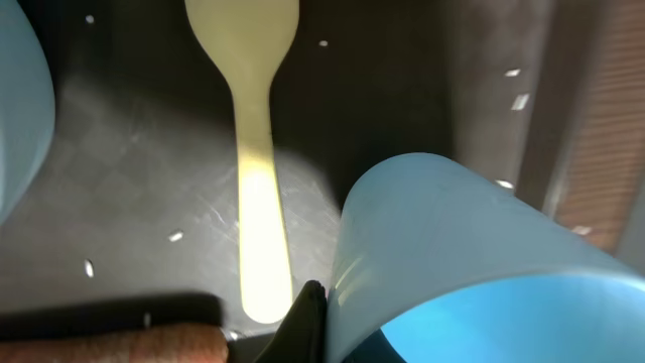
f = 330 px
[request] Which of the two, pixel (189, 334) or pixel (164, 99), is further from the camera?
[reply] pixel (189, 334)
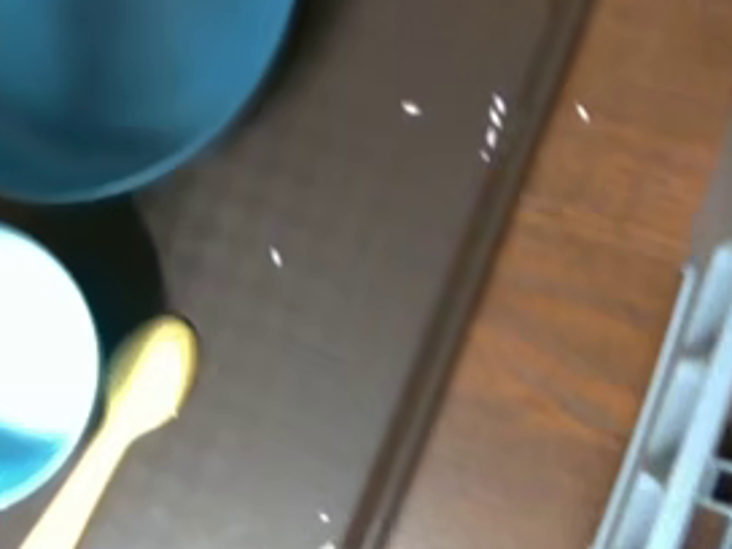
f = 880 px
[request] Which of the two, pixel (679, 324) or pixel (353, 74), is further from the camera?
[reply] pixel (353, 74)
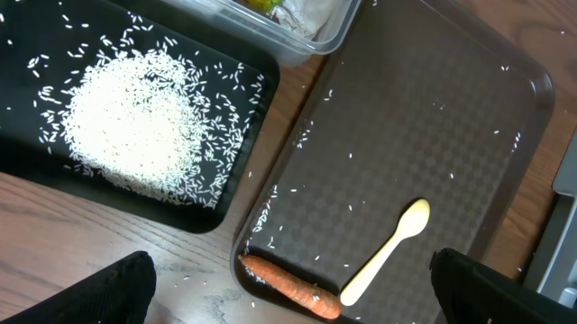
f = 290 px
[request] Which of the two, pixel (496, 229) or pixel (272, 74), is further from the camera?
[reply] pixel (496, 229)
